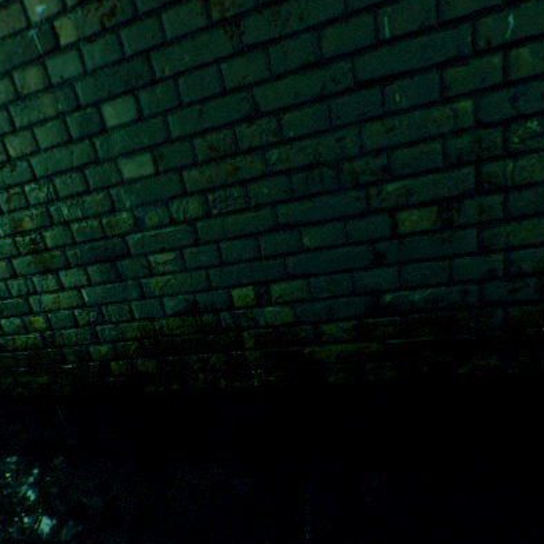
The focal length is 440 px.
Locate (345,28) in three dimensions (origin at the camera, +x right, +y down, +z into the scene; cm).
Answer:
(20, -67, 141)

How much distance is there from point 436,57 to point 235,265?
0.88 m

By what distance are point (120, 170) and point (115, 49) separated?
383 millimetres

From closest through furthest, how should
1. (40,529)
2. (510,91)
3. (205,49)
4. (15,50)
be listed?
(510,91), (205,49), (15,50), (40,529)

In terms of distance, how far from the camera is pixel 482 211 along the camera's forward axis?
1.47 m

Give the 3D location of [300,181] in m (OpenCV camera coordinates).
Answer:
(0.09, -0.29, 1.56)

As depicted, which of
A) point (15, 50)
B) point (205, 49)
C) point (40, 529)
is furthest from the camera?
point (40, 529)

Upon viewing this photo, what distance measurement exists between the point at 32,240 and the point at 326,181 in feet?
4.20

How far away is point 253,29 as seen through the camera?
1.46 meters

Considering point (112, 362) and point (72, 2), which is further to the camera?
point (112, 362)

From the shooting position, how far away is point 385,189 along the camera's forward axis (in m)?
1.51

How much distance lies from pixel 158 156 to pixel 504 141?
3.61 feet

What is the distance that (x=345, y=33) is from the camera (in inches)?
55.5

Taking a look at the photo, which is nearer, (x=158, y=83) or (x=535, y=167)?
(x=535, y=167)

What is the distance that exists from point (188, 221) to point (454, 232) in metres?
0.92

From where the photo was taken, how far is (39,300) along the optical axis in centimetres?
198

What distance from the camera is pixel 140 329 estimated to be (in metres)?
1.90

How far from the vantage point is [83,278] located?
1.89 metres

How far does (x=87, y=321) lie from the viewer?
1.95m

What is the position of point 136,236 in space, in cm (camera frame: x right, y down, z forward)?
(-55, -13, 176)

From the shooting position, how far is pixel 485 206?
4.80 feet

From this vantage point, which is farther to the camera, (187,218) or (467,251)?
(187,218)

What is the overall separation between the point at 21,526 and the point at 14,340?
90cm
